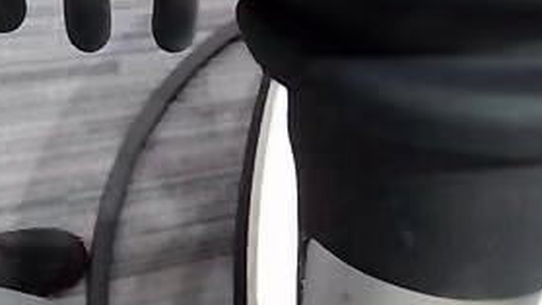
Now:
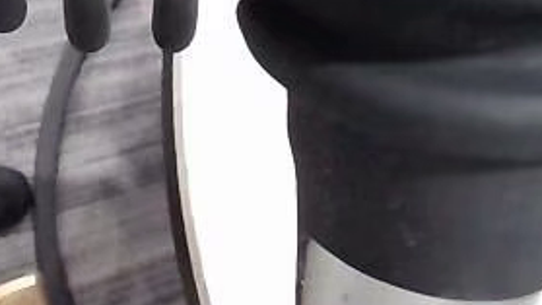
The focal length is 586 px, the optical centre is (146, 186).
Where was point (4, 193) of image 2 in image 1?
[62, 256]
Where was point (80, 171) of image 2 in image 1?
[136, 240]
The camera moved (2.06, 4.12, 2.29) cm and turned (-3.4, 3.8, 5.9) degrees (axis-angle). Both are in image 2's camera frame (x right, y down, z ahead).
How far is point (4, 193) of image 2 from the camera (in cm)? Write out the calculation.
Same point in image 1: (62, 256)
Lens distortion: small
With the camera's turn undone = (62, 256) rotated by (3.4, -3.8, -5.9) degrees = (28, 232)
Disparity in y = 232 − 193 = 39 px
Pixels from centre = 232 − 186 = 46 px
Depth = (focal length × move down − pixels from centre × move ahead) ÷ disparity = (586 × 4.12 − 46 × 2.29) ÷ 39 = (2414.32 − 105.34) ÷ 39 = 2308.98 ÷ 39 = 59.2 cm
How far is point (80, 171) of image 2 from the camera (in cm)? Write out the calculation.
Same point in image 1: (136, 240)
Lens distortion: small
With the camera's turn undone = (136, 240) rotated by (3.4, -3.8, -5.9) degrees = (101, 208)
Disparity in y = 208 − 171 = 37 px
Pixels from centre = 208 − 186 = 22 px
Depth = (focal length × move down − pixels from centre × move ahead) ÷ disparity = (586 × 4.12 − 22 × 2.29) ÷ 37 = (2414.32 − 50.38) ÷ 37 = 2363.94 ÷ 37 = 63.9 cm
